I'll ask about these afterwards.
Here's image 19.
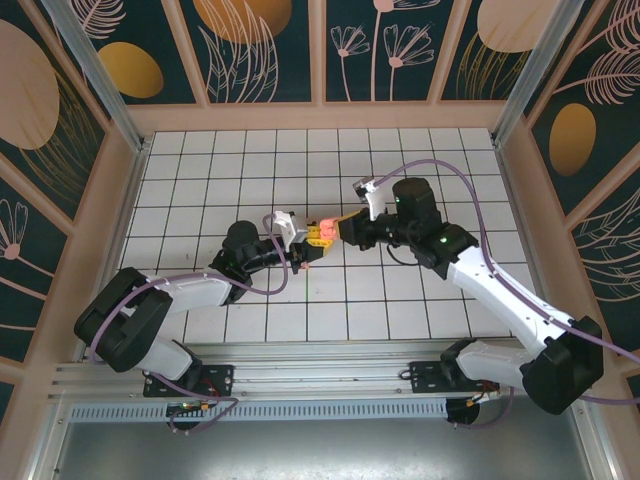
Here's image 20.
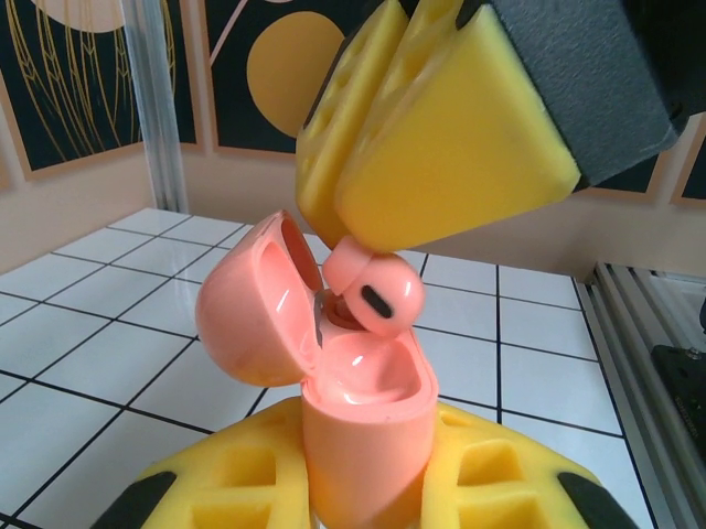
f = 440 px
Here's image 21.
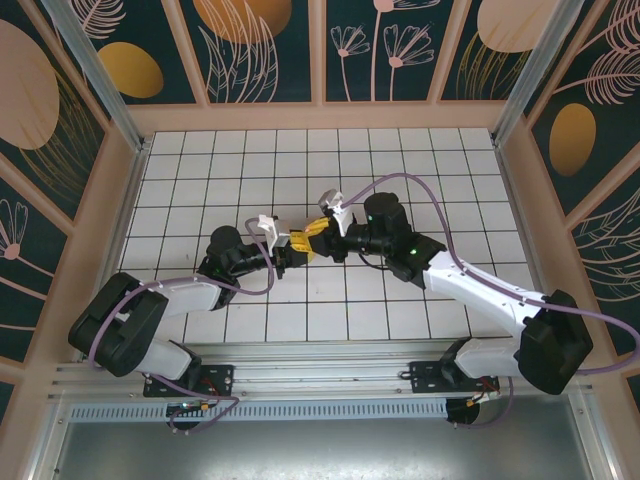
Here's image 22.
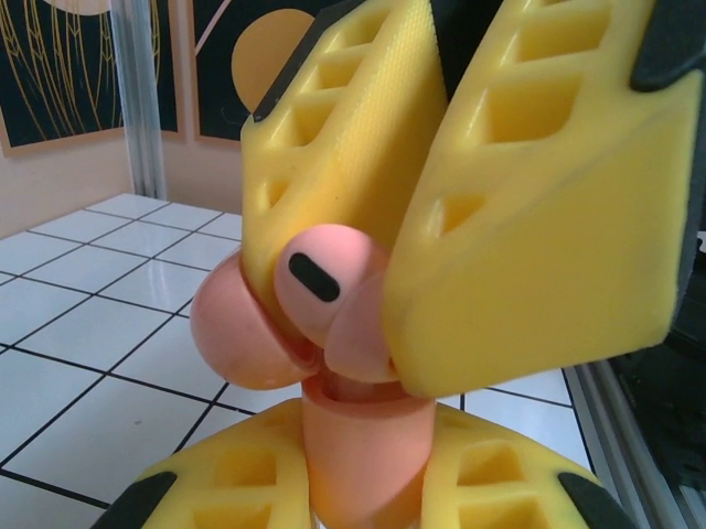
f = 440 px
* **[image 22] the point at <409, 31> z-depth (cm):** 7.4
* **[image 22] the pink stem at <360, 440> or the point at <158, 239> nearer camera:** pink stem at <360, 440>
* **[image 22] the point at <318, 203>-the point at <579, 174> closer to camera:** point at <579, 174>
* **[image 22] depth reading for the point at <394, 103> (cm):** 7.2
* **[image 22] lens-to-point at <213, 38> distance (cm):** 68.6
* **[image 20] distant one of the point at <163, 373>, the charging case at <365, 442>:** point at <163, 373>
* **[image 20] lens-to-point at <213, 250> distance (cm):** 62.6
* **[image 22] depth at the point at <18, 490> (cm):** 27.2
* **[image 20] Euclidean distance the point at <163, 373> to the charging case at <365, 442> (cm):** 38.8
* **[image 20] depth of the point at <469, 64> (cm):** 6.4
